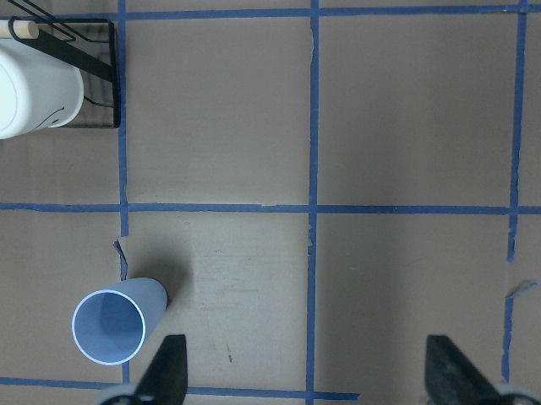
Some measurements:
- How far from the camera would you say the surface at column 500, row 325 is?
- Approximately 47.4 cm
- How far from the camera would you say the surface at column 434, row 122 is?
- Approximately 46.6 cm
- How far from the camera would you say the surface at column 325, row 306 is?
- Approximately 48.7 cm
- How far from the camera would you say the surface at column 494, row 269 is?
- Approximately 47.1 cm
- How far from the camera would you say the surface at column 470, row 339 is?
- Approximately 47.7 cm
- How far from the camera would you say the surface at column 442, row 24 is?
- Approximately 45.9 cm
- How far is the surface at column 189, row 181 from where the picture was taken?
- Approximately 48.9 cm
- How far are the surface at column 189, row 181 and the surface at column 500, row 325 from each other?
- Approximately 41.8 cm
